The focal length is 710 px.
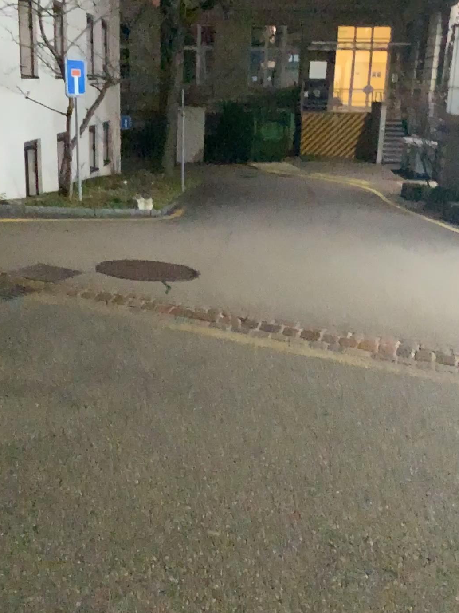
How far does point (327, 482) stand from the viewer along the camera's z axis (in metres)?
3.20

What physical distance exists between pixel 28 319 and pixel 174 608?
9.85 feet

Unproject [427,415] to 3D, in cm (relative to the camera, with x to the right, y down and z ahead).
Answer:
(107, 59, 394)

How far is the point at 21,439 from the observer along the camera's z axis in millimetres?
3327

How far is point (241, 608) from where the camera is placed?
2.41 m

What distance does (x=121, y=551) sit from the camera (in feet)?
8.57

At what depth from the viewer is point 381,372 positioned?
4.51 metres

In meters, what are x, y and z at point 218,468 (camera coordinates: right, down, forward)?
(-0.05, 0.73, 3.24)

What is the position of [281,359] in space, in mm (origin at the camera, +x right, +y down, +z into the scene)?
(333, 338, 4622)

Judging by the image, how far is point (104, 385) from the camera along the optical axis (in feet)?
13.2

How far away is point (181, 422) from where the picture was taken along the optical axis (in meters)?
3.65

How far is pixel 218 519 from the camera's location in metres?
2.87

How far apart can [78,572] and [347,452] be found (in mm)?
1485

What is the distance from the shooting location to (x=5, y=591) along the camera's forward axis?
2.36 meters
